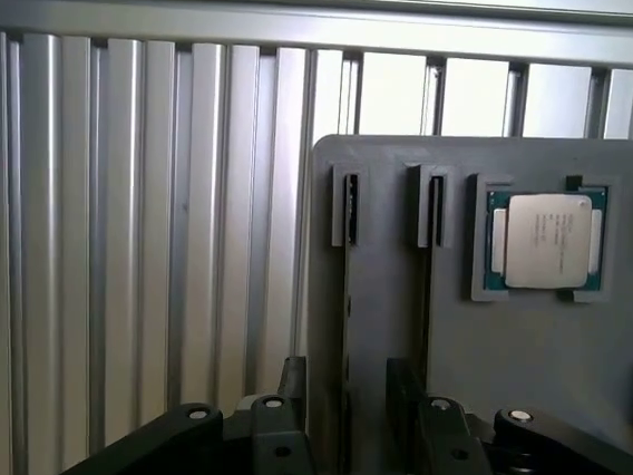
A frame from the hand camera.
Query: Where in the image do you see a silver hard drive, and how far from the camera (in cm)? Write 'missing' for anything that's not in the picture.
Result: missing
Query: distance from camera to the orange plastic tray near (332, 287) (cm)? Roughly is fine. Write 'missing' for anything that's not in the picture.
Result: missing
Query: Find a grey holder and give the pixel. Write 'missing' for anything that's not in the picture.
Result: (534, 374)
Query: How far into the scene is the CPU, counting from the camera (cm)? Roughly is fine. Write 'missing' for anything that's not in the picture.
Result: 19
